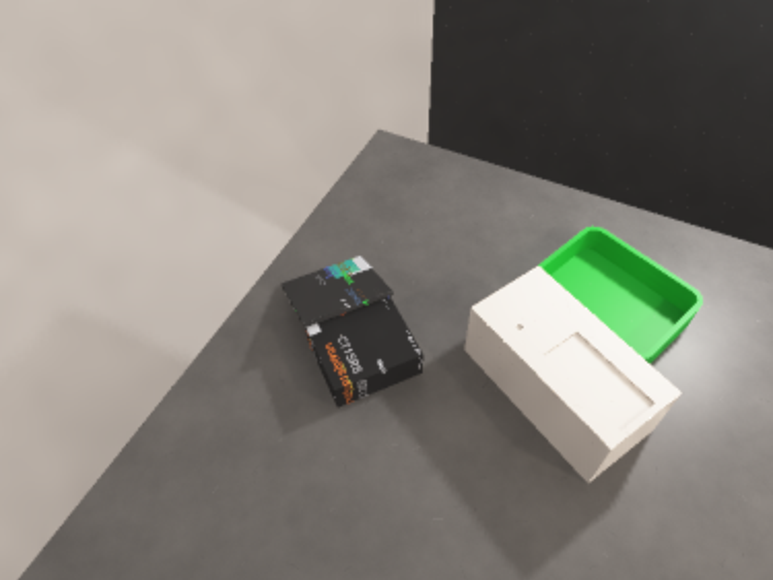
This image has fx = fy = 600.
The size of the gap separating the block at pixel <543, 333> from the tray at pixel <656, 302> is 0.8 cm.
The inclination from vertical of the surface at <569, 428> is 0 deg.
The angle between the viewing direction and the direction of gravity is 38 deg.
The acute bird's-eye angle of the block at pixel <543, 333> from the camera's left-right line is 55 deg.
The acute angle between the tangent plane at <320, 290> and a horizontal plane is 24 deg.
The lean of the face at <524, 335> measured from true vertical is 89 deg.
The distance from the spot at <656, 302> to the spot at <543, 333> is 19.4 cm.
